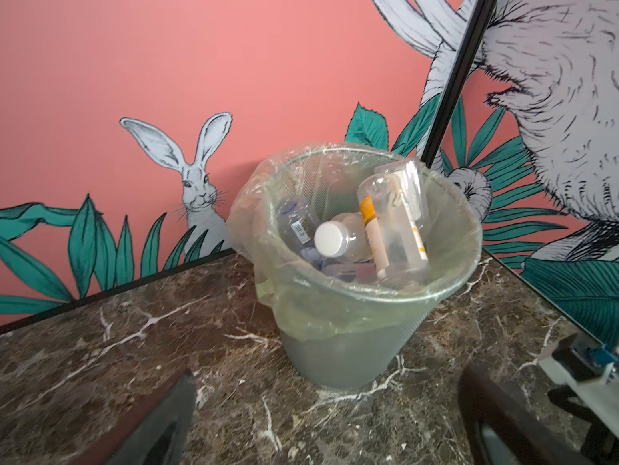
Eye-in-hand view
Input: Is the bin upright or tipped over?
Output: It's upright.
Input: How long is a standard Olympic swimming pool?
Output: 50 metres.
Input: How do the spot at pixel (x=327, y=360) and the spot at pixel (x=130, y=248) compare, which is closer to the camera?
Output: the spot at pixel (x=327, y=360)
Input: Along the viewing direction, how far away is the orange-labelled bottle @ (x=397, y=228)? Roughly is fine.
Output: roughly 30cm
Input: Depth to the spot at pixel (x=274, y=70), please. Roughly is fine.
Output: roughly 48cm
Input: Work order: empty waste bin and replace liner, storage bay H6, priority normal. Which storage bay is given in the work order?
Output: The work order gives storage bay H6.
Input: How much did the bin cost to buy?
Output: I can't tell from the photo.
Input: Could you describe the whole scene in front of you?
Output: A grey bin with a translucent liner stands on a dark brown marble-patterned surface, holding some plastic bottles. Behind it is a coral-pink wall decorated with drawings of white rabbits and green leaves. Dark, blurry gripper fingers show at the bottom of the view.
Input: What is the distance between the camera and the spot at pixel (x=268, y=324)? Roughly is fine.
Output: roughly 51cm
